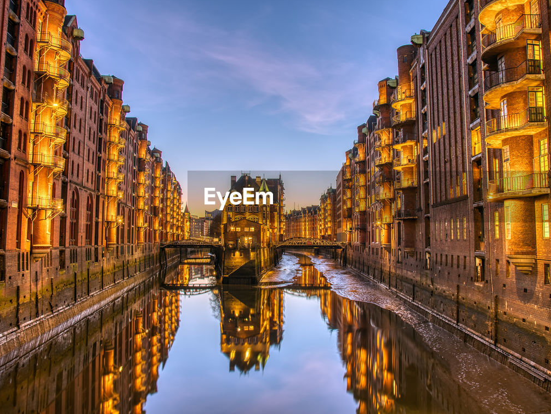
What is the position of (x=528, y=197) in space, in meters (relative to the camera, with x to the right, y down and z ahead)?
(11.32, -0.43, 18.19)

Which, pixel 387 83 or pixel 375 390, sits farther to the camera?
pixel 387 83

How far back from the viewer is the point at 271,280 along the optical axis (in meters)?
62.8

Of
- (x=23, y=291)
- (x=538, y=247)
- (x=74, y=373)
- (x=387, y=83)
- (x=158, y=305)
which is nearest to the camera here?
(x=538, y=247)

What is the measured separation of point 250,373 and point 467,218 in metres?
15.8

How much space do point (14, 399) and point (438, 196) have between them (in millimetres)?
27888

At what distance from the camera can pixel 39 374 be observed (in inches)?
801

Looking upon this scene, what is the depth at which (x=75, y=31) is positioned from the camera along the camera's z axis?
3543 cm

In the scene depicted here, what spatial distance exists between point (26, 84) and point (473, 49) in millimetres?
27983

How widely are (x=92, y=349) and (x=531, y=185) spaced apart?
25.2 metres

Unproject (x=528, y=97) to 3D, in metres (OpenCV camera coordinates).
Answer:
(11.35, -4.90, 18.12)

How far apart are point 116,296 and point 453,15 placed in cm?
4024

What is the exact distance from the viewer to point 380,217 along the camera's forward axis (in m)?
50.0

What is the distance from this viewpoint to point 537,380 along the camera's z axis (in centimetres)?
1612

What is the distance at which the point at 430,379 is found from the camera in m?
19.8

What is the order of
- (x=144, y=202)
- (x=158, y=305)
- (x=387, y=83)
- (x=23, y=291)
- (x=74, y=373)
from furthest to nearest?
(x=144, y=202)
(x=387, y=83)
(x=158, y=305)
(x=23, y=291)
(x=74, y=373)

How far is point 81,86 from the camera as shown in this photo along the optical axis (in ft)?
131

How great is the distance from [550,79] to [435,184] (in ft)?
50.9

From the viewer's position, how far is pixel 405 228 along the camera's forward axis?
37.4 metres

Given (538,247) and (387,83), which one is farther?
(387,83)

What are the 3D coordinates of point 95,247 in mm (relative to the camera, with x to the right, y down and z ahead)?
(-18213, 4062, 43401)

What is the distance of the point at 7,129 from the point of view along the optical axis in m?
25.0

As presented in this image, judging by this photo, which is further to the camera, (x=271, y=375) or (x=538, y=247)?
(x=271, y=375)
